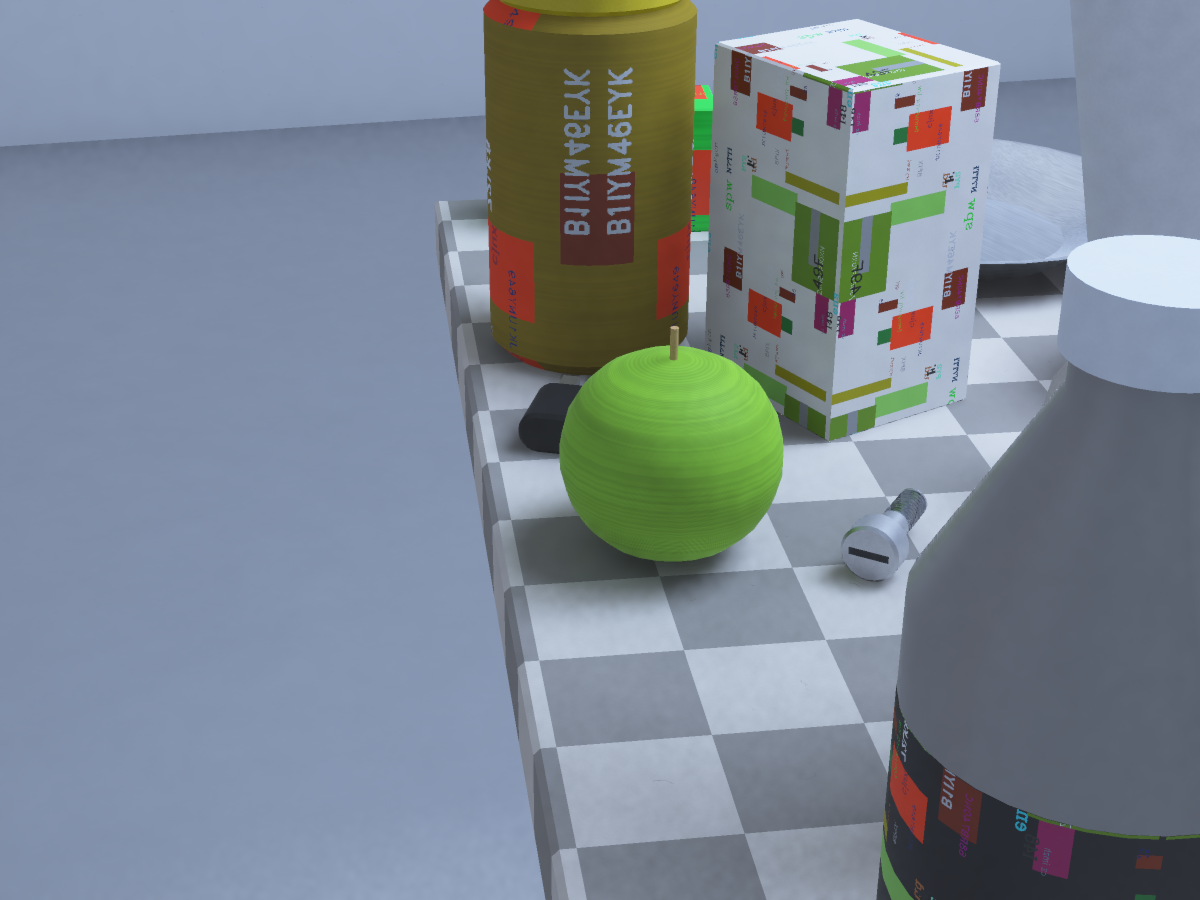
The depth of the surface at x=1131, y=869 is 275 millimeters.
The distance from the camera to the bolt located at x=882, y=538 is 551 millimeters.
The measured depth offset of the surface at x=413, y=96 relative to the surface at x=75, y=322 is 881 millimeters.
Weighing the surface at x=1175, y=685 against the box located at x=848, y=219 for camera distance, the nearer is the surface at x=1175, y=685.
